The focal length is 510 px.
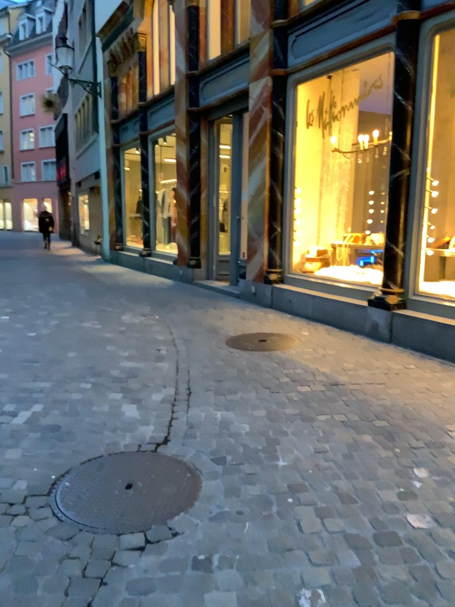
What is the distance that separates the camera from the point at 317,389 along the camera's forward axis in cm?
373

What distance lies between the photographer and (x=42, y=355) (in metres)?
4.44

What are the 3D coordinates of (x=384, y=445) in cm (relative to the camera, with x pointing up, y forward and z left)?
(-83, 284, -88)

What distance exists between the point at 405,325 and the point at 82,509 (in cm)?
350

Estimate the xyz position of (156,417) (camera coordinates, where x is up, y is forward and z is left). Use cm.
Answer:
(-78, 328, 45)

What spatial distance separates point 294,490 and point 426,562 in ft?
2.19

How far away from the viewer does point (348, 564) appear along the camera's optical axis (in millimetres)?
1906

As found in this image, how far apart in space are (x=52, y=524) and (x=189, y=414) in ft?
4.13

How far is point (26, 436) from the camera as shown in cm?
295

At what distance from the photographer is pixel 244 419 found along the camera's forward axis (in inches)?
127

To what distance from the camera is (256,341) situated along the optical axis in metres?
4.92

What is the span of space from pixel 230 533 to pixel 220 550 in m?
0.11

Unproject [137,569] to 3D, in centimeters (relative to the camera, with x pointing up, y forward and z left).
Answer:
(-102, 191, 34)

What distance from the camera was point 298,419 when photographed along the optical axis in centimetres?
321

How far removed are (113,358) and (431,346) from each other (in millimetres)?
2809

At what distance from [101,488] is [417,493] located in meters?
1.50

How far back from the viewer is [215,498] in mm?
2381

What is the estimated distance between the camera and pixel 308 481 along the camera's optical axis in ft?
8.18
